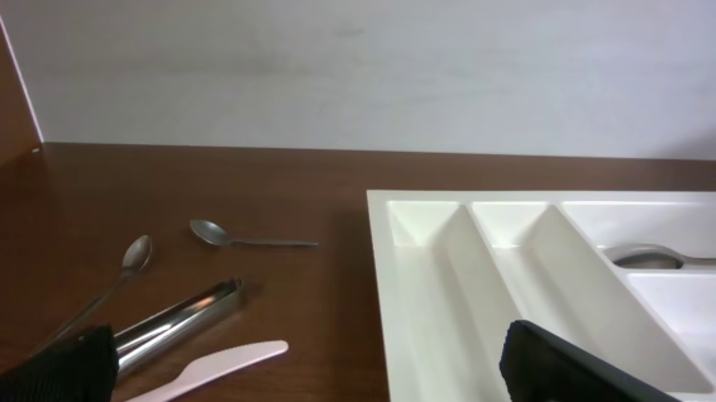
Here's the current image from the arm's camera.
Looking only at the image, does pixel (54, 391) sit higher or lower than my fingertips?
Lower
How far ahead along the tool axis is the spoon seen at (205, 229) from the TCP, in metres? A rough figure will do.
0.29 metres
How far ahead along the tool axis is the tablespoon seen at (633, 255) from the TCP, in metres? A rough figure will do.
0.25 metres
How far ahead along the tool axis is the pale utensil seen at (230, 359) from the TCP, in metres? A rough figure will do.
0.14 metres
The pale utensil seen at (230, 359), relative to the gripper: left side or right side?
Left
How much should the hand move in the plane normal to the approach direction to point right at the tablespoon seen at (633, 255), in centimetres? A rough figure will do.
Right: 30 centimetres; down: 14 centimetres
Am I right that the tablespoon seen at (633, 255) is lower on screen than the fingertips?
No
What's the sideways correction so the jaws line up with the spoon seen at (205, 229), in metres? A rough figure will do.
Left: 0.11 metres
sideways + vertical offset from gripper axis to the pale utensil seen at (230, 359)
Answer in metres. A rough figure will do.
Left: 0.06 metres; down: 0.16 metres
